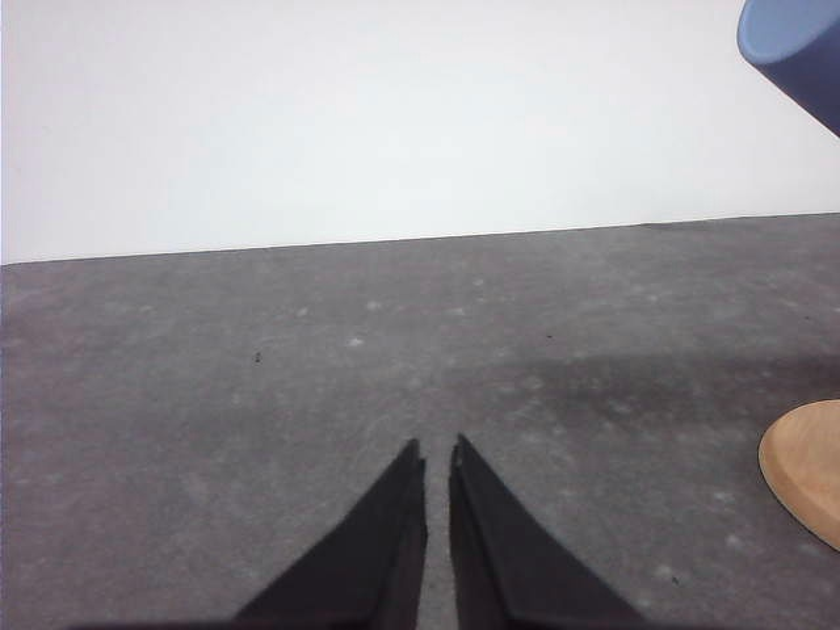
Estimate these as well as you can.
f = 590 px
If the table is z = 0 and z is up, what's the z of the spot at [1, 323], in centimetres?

0.0

